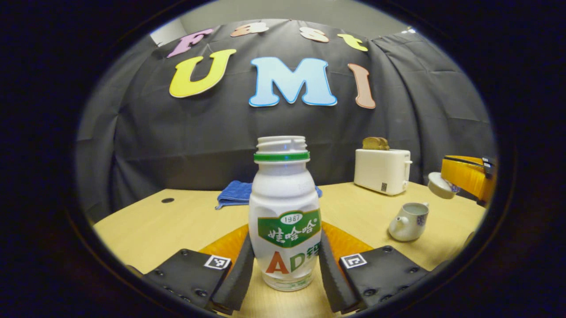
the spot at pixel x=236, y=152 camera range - 0.531 meters
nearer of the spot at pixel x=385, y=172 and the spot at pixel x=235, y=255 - the spot at pixel x=235, y=255
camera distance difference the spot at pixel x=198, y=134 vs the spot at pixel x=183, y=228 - 0.271 meters
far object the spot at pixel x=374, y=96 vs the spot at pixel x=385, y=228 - the spot at pixel x=374, y=96
